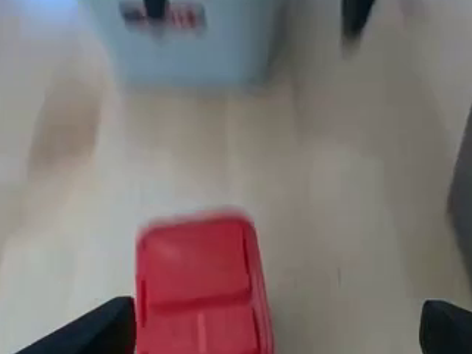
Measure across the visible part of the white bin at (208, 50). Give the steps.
Physical size ≈ 11.5 cm
Opposite edges: (97, 27), (277, 27)
Size in pixels = 277 - 97 = 180 px
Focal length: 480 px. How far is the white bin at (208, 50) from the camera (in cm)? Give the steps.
Distance = focal length · physical size / size in pixels = 480 · 11.5 / 180 = 30.7 cm
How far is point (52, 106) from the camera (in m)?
0.351
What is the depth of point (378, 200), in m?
0.276
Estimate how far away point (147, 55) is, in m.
0.317
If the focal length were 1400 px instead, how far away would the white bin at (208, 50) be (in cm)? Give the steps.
Distance = focal length · physical size / size in pixels = 1400 · 11.5 / 180 = 89.4 cm
